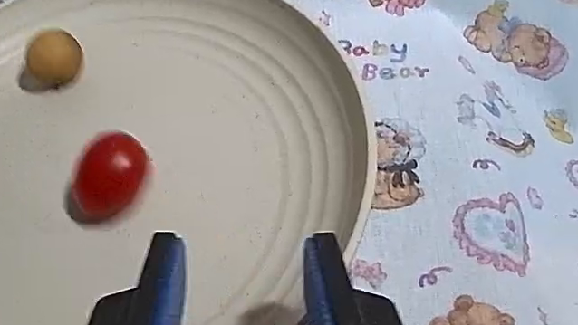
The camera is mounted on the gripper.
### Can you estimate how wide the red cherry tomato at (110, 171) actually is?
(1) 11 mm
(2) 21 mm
(2) 21 mm

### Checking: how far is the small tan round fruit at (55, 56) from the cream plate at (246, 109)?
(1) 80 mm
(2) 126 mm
(1) 80 mm

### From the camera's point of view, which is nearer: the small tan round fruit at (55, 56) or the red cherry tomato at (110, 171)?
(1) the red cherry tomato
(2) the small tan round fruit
(1) the red cherry tomato

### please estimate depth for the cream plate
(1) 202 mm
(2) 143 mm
(1) 202 mm

